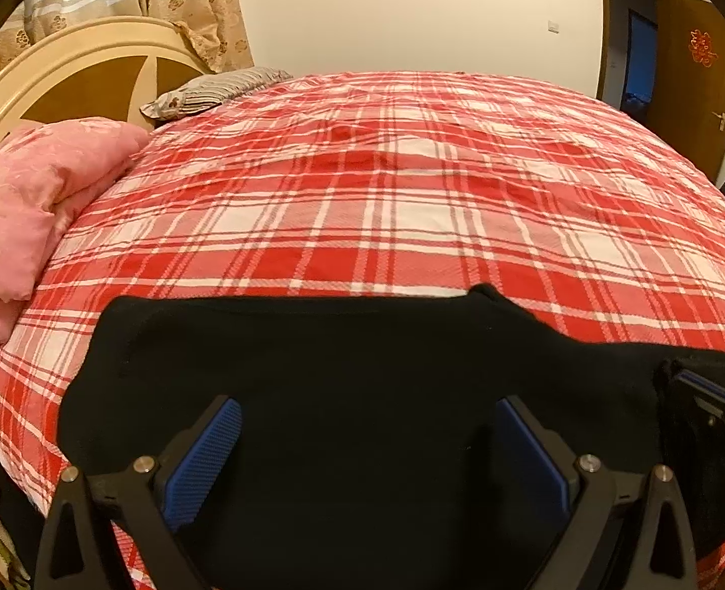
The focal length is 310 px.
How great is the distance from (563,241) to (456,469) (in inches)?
8.19

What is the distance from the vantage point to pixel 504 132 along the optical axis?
418 millimetres

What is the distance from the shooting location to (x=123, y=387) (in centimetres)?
13.2

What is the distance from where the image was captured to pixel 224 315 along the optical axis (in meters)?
0.16

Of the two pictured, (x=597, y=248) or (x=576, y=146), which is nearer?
(x=597, y=248)

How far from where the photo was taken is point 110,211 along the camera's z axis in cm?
34.7

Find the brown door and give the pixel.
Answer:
[697,67]

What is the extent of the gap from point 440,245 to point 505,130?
373mm

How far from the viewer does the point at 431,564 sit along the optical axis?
82mm

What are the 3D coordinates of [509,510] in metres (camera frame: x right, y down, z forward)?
(0.061, 0.089, 0.095)

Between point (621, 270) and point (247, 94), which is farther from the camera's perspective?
point (247, 94)

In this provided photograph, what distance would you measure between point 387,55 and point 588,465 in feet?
6.87

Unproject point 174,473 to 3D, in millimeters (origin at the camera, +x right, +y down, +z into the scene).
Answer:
(-51, 47, 62)

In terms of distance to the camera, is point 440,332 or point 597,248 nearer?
point 440,332

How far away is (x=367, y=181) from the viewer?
11.30 inches

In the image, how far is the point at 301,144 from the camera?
1.292 ft

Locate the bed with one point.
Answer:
(400, 209)

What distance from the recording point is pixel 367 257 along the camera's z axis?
209mm

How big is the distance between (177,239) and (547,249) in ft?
1.08
